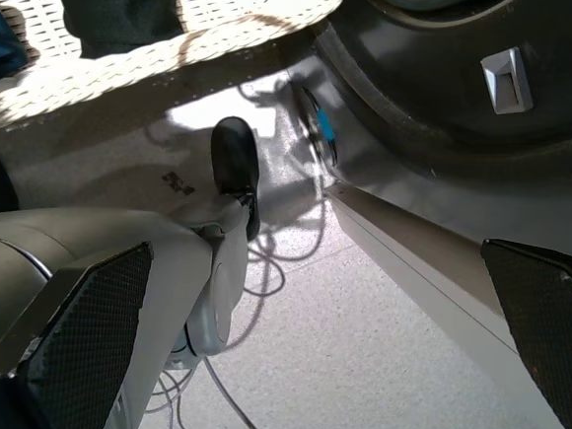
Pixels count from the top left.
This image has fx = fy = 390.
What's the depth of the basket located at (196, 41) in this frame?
As far as I can tell, the basket located at (196, 41) is 21.4 cm from the camera.
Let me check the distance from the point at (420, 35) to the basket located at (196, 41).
Straight-line distance, the point at (420, 35) to the basket located at (196, 41): 11.8 cm.
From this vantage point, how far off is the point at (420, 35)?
The distance between the lens and the point at (420, 35) is 17.6 cm.
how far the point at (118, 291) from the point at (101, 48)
As the crow flies, the point at (118, 291) to the point at (101, 48) is 21.4 cm.
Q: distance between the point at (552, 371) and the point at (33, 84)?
The direct distance between the point at (552, 371) and the point at (33, 84) works out to 25.7 cm.
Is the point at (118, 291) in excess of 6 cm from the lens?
Yes.
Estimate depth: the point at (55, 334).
The camera depth at the point at (55, 334) is 6.4 cm.
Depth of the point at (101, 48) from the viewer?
Seen from the camera, the point at (101, 48) lies at a depth of 24.3 cm.
